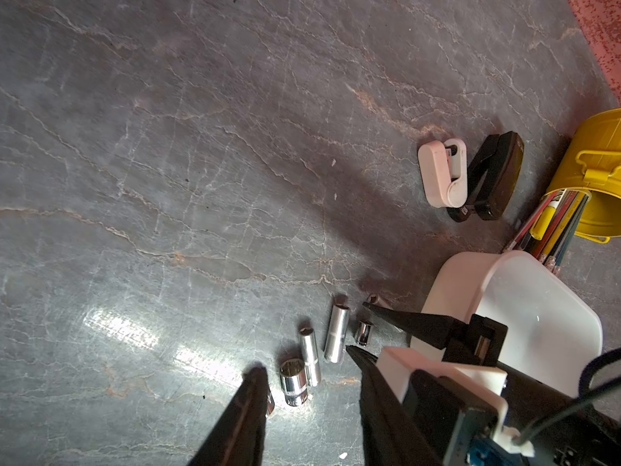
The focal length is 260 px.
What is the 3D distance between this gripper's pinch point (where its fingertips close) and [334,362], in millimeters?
182

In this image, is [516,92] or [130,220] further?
[516,92]

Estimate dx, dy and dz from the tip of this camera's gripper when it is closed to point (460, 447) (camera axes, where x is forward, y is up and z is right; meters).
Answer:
(0.016, -0.036, 0.063)

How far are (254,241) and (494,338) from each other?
0.622 feet

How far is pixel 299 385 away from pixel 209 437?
17.7 centimetres

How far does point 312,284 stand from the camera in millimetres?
247

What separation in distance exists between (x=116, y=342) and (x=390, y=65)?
32.5 centimetres

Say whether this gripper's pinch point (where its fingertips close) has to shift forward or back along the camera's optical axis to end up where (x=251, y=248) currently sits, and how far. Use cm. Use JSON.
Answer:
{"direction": "forward", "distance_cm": 12.7}

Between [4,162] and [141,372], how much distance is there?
15.8 cm

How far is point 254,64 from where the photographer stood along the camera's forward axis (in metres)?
0.211

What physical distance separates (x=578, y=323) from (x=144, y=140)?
1.646 ft

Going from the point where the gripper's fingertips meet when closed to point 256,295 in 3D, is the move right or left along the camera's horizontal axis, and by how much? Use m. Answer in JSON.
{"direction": "left", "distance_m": 0.048}

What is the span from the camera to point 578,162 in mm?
302

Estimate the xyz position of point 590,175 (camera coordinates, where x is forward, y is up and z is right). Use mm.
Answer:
(290, 61, 317)

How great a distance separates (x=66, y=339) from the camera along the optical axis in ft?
0.600

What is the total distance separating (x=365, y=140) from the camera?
25.3cm

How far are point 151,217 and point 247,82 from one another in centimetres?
12.3

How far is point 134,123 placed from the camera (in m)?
0.186

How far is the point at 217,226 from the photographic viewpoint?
212 mm

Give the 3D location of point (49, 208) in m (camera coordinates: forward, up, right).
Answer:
(0.174, 0.015, -0.172)

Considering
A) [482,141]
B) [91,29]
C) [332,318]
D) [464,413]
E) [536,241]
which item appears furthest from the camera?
[536,241]

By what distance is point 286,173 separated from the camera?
0.228 metres

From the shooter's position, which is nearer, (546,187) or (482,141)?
(482,141)

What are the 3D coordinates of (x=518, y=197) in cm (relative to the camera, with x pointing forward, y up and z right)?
(33.8, 4.4, 27.3)

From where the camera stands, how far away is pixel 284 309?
0.239 meters

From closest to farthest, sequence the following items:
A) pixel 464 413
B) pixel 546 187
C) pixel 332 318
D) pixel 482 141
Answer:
pixel 464 413 < pixel 332 318 < pixel 482 141 < pixel 546 187

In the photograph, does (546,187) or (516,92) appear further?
(546,187)
